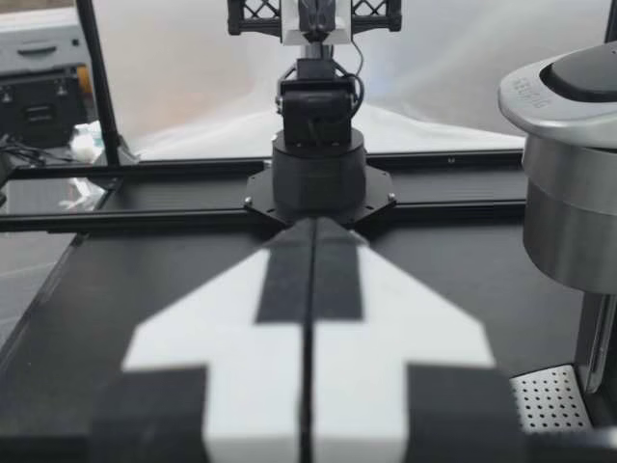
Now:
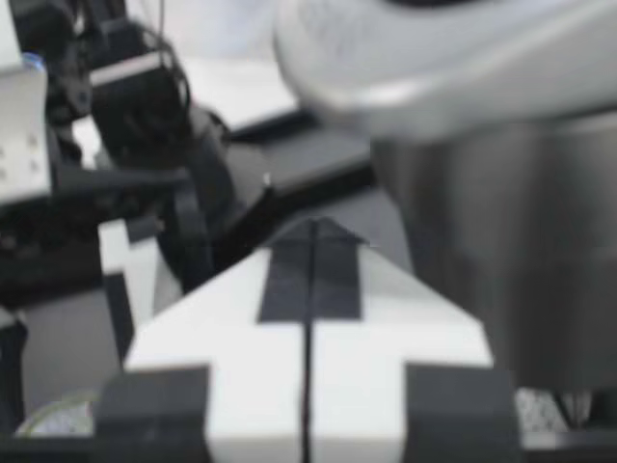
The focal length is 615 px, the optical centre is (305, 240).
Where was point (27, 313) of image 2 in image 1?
[191, 242]
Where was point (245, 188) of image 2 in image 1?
[373, 197]
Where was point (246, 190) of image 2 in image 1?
[374, 198]
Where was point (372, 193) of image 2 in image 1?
[470, 227]
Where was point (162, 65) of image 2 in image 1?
[350, 90]
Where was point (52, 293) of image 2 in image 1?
[211, 234]
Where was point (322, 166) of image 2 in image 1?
[434, 198]
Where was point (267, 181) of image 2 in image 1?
[392, 196]
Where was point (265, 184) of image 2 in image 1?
[390, 198]
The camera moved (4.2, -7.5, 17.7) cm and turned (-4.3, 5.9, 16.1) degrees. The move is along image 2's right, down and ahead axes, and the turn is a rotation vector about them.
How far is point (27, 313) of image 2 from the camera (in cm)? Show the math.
In image 1: (191, 242)
Lens distortion: small
With the camera's turn undone = (191, 242) rotated by (4.3, -5.9, -16.1) degrees = (123, 237)
Parallax in x = 123 - 27 = 96 px
Pixels from centre = 123 - 305 = -182 px
Depth = (focal length * move right - pixels from centre * move ahead) / parallax = (615 * 4.2 - (-182) * 17.7) / 96 = (2583 - (-3221.4)) / 96 = 5804.4 / 96 = 60.5 cm
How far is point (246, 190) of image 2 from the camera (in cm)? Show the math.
In image 1: (374, 198)
Lens distortion: small
With the camera's turn undone = (374, 198) rotated by (4.3, -5.9, -16.1) degrees = (291, 143)
Parallax in y = 143 - 190 = -47 px
Pixels from centre = 143 - 240 = -97 px
Depth = (focal length * move down - pixels from centre * move ahead) / parallax = (615 * (-7.5) - (-97) * 17.7) / (-47) = (-4612.5 - (-1716.9)) / (-47) = -2895.6 / (-47) = 61.6 cm
